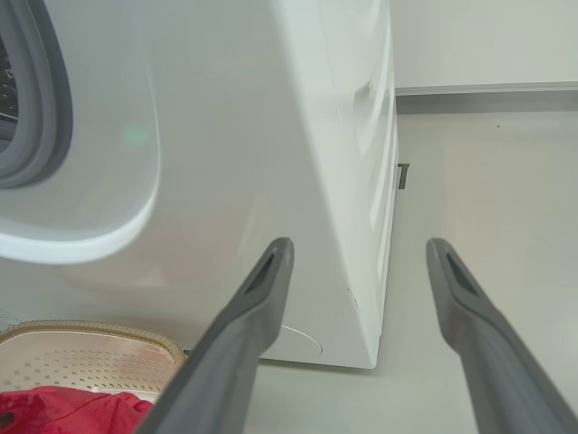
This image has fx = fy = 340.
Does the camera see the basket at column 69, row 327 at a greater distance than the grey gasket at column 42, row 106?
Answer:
yes
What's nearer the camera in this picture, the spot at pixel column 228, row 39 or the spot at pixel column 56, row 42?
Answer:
the spot at pixel column 228, row 39
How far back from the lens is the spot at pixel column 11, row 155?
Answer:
roughly 29.4 cm
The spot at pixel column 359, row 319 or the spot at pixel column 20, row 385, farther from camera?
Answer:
the spot at pixel column 20, row 385
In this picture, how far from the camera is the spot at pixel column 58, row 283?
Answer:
roughly 40.4 cm
